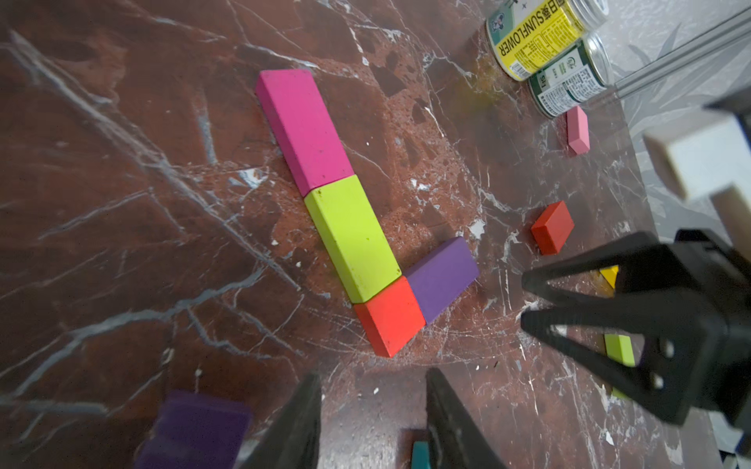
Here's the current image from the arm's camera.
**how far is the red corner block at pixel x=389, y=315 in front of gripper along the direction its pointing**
approx. 4.4 centimetres

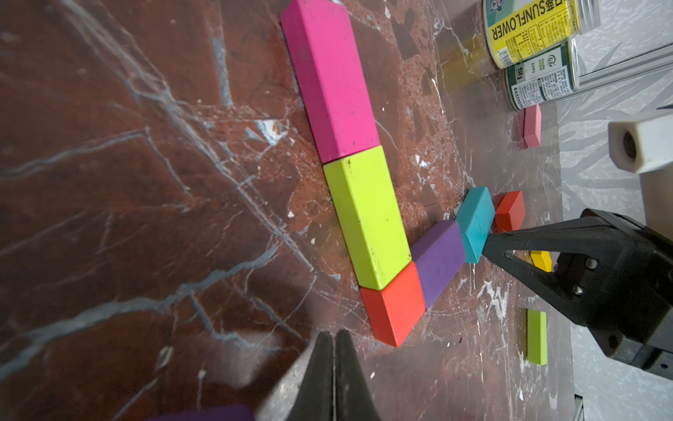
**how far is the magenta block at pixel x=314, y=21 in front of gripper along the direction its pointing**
approx. 5.3 centimetres

